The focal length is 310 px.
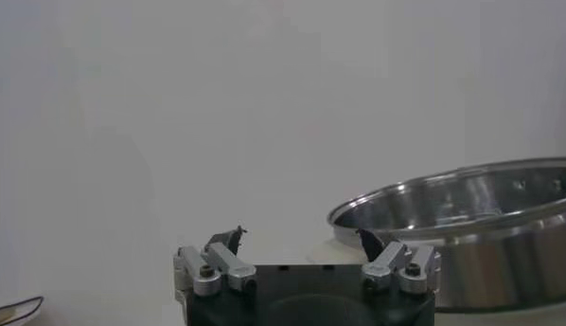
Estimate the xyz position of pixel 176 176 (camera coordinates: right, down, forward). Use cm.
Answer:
(-22.2, 2.9, 65.0)

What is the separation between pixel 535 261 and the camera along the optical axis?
24.0 cm

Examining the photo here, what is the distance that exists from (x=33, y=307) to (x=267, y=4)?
761 millimetres

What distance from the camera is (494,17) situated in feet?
2.304

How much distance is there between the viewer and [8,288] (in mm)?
624

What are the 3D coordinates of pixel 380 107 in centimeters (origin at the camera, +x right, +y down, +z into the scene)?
(21.5, -12.1, 68.2)

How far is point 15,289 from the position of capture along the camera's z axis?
24.64 inches

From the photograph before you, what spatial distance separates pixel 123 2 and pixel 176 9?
10.6 centimetres

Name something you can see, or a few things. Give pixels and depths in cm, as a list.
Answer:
- steamer (482, 233): 24.6 cm

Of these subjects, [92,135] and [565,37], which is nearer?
[92,135]

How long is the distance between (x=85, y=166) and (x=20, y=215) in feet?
0.526

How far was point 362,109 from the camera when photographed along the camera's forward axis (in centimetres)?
67.9

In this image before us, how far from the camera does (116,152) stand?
63.7cm

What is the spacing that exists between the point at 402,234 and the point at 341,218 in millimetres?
152

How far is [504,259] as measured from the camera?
245 millimetres

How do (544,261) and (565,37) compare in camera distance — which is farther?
(565,37)

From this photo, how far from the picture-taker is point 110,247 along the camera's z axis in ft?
2.104

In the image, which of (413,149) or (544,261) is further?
(413,149)
